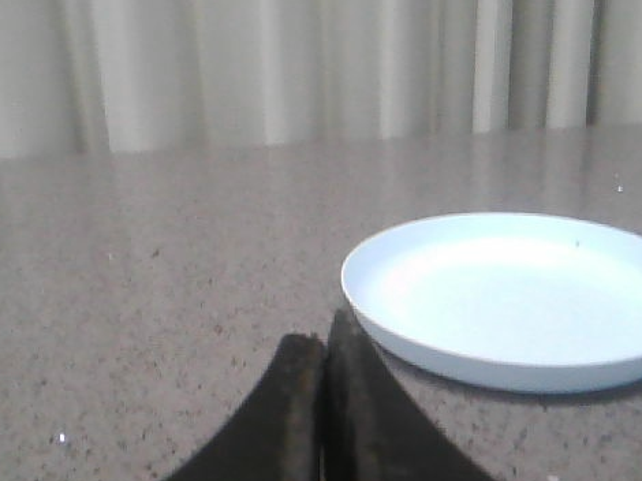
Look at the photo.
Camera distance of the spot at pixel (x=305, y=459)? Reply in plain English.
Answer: 7.8 cm, roughly.
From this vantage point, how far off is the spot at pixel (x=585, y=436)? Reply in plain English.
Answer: About 25.8 cm.
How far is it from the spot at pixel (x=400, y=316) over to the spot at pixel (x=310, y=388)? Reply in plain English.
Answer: 26.1 cm
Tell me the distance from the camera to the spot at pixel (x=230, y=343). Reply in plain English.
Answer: That's 33.9 cm.
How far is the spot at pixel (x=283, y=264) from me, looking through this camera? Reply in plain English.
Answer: Roughly 43.2 cm from the viewpoint.
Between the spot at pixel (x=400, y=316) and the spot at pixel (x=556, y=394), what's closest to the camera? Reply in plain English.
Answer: The spot at pixel (x=556, y=394) is nearer the lens.
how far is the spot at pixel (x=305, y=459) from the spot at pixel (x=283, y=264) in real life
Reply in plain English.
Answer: Approximately 35.5 cm.
